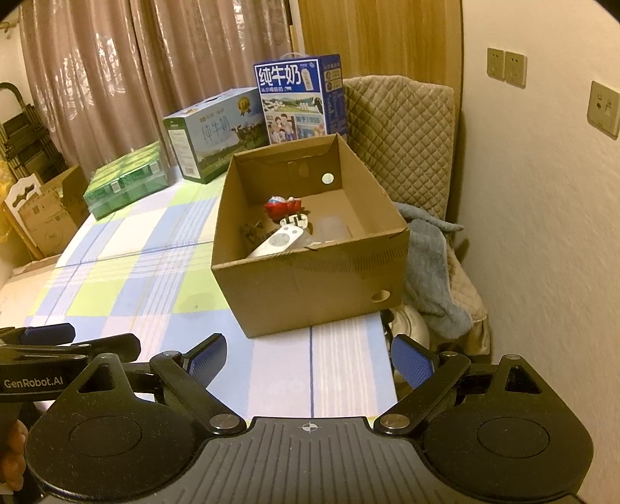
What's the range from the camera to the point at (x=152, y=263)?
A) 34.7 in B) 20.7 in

B

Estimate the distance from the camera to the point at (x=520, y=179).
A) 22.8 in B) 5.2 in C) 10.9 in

A

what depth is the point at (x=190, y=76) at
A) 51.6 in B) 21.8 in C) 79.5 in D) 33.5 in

A

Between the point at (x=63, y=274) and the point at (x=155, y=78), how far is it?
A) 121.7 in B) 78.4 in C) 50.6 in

C

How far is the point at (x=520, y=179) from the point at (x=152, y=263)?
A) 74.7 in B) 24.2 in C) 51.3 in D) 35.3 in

D

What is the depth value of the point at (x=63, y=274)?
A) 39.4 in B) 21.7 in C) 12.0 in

B

